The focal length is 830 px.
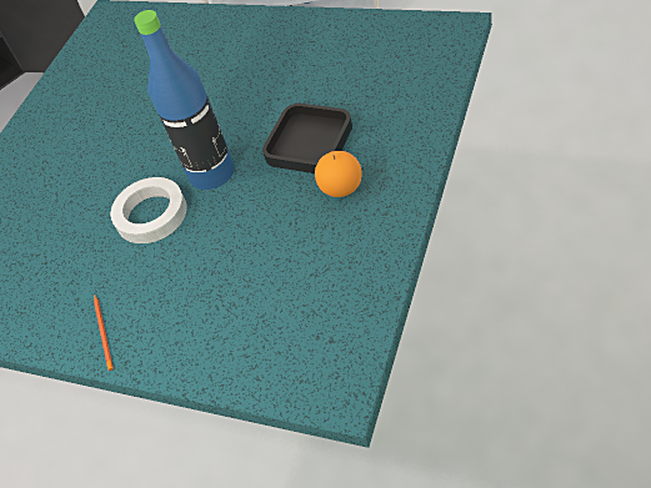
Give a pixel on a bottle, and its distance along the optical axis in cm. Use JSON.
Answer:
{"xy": [184, 110], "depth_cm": 116.3}

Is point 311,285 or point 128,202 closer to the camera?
point 311,285

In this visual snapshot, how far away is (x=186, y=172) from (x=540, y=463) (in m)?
1.114

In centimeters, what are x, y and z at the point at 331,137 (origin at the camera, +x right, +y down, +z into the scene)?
(1.0, -16.8, 130.6)

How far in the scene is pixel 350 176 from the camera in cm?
118.5

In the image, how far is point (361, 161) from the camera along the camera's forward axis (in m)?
1.266

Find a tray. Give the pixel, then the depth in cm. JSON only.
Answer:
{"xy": [306, 136], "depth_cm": 131.8}

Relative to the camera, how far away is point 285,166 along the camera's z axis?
1281mm

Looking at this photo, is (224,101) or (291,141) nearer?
(291,141)

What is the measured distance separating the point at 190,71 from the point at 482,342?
48.29 inches

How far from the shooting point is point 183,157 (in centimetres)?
124.4

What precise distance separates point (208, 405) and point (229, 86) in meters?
0.614

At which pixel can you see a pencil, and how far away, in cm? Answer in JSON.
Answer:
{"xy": [103, 333], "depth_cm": 114.5}

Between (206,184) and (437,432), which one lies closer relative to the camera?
(206,184)

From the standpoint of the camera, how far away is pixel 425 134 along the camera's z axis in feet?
4.187

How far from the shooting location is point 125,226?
48.85 inches

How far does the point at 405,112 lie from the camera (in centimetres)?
131.4

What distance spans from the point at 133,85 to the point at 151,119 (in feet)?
0.363

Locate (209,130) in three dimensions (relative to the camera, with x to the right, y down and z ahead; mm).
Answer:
(-171, -167, 1212)

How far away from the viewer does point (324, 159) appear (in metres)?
1.199
